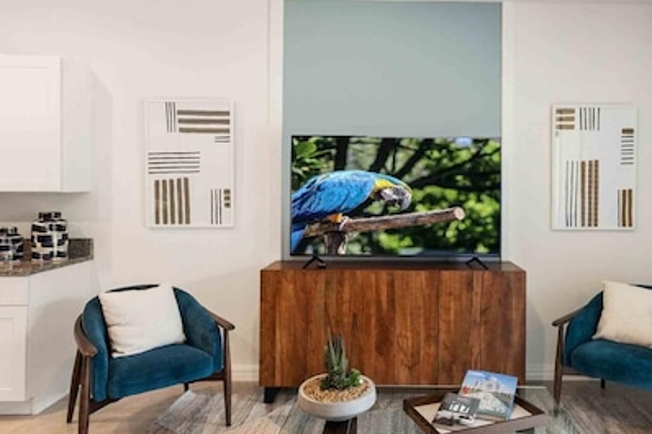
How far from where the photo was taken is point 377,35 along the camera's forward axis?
11.4 ft

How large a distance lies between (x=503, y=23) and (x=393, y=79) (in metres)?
0.85

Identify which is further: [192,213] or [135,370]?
[192,213]

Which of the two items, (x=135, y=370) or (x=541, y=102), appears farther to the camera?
(x=541, y=102)

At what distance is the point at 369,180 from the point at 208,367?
1435mm

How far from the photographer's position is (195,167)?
12.0 ft

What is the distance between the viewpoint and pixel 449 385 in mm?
3053

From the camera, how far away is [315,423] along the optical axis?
2.09 meters

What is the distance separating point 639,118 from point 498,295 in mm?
1640

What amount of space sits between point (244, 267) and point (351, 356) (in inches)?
40.5

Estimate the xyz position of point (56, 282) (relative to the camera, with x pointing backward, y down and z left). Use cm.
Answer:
(-346, 39, 161)

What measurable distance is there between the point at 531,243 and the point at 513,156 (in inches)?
24.3

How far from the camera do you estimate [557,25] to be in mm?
3330

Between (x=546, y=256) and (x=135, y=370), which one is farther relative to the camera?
(x=546, y=256)

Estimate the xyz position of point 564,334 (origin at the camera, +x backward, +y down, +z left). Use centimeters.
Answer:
(-296, 71, -143)

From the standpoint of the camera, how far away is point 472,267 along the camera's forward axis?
122 inches

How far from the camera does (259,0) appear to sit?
11.7ft

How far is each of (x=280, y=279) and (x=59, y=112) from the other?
5.65 feet

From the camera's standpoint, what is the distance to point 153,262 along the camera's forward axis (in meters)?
3.75

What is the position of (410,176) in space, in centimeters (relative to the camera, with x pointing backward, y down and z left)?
(-332, -27, -56)

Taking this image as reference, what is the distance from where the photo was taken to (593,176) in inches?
131
